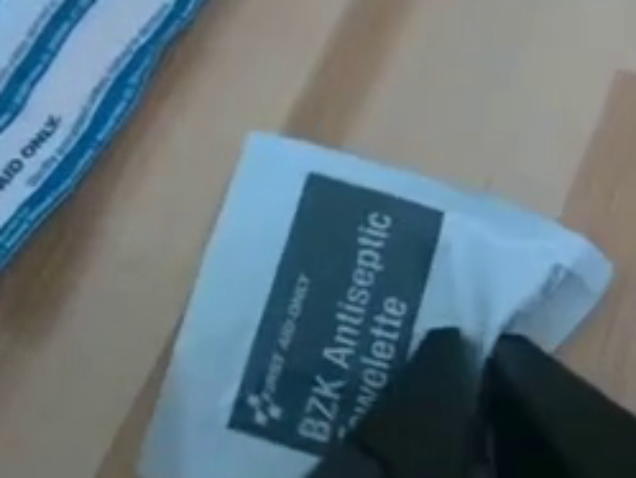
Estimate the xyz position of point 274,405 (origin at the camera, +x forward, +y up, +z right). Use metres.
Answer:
(0.109, -0.021, -0.005)

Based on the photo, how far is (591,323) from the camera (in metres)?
0.106

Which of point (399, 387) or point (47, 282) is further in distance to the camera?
point (47, 282)

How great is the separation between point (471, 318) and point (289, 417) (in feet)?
0.088

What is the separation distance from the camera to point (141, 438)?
110 millimetres

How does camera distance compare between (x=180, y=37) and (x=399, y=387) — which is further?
(x=180, y=37)

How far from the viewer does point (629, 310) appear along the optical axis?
10.5cm

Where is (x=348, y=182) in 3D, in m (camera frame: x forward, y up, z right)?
(0.115, 0.008, 0.005)

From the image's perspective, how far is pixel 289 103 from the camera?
0.120 m

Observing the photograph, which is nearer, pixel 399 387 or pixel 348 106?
pixel 399 387

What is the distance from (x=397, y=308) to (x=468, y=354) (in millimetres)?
13

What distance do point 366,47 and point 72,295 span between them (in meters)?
0.054

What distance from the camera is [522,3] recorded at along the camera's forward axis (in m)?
0.119

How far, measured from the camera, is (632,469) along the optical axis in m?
0.067

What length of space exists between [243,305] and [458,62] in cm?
4.6

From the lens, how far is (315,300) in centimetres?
11.2

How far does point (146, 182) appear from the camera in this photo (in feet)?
0.392

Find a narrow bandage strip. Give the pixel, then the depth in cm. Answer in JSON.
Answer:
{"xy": [44, 47], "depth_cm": 12.3}

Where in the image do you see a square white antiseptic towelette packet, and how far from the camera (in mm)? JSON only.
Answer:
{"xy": [351, 364], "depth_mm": 109}
